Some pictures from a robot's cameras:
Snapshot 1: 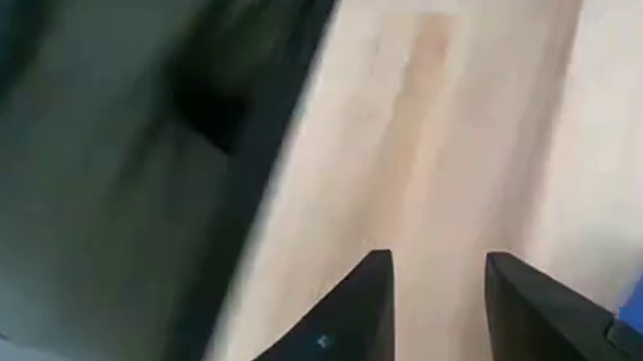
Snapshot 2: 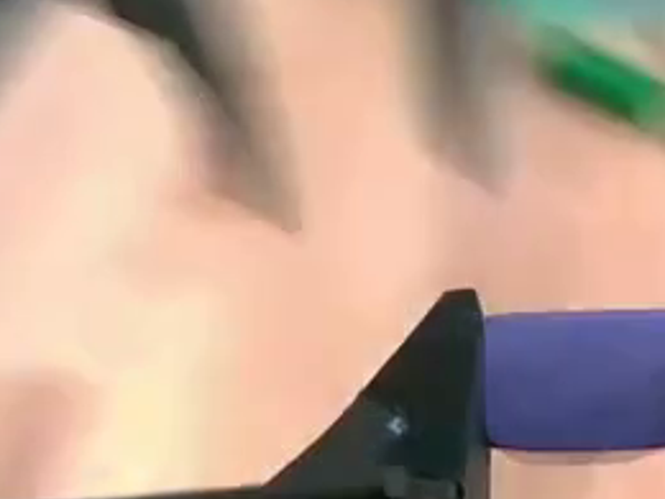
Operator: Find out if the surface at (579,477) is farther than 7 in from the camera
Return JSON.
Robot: {"value": true}
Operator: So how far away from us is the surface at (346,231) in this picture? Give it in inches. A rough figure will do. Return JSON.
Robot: {"value_in": 13}
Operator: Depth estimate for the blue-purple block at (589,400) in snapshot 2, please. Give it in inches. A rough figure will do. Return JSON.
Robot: {"value_in": 3}
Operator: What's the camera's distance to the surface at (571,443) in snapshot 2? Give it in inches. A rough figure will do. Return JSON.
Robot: {"value_in": 3}
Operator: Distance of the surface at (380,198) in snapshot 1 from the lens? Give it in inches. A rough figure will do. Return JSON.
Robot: {"value_in": 7}
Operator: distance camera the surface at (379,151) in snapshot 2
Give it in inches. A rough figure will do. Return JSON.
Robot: {"value_in": 14}
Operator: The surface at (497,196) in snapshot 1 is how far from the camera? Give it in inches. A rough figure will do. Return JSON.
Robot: {"value_in": 7}
